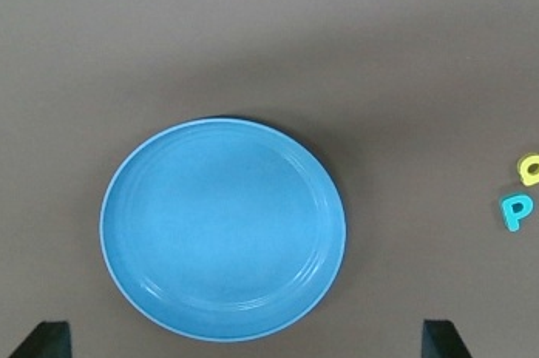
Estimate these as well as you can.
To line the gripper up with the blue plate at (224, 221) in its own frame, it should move 4 centimeters to the left and 6 centimeters down.
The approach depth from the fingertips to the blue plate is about 33 centimeters.
